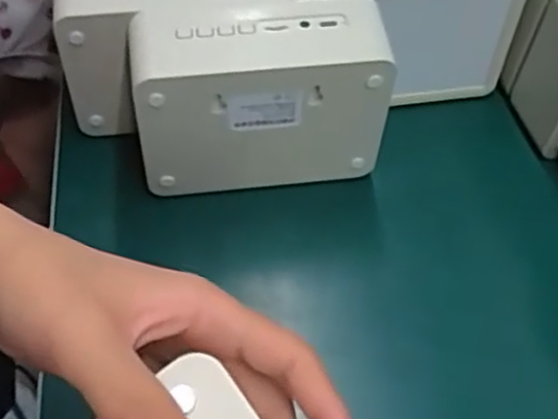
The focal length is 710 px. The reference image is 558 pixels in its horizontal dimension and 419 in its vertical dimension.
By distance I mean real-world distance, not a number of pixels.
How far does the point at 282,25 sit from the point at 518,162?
7.38 inches

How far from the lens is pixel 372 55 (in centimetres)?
36.1

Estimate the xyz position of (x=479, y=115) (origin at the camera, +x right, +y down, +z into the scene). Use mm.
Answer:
(135, -64, 481)

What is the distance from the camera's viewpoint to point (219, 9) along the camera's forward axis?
37.9cm

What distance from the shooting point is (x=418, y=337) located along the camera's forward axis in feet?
1.339

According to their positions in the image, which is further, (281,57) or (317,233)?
(317,233)

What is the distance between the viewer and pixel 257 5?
1.253ft

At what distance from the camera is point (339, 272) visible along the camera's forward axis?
422 mm

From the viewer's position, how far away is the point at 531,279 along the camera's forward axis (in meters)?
0.420

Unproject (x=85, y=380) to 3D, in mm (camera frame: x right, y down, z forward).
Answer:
(-57, 49, 212)

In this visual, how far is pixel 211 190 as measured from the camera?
0.431 metres

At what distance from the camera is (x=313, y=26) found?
37.6cm

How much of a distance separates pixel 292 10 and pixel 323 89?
47mm

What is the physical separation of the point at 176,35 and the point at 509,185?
0.754ft

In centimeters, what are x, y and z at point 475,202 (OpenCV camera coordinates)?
(12.1, -0.6, 44.9)

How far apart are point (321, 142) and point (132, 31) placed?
124 millimetres

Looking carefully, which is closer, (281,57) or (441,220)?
(281,57)

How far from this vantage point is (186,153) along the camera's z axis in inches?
15.79

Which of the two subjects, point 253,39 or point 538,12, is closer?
point 253,39

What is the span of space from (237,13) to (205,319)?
0.638ft

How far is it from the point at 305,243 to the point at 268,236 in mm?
23
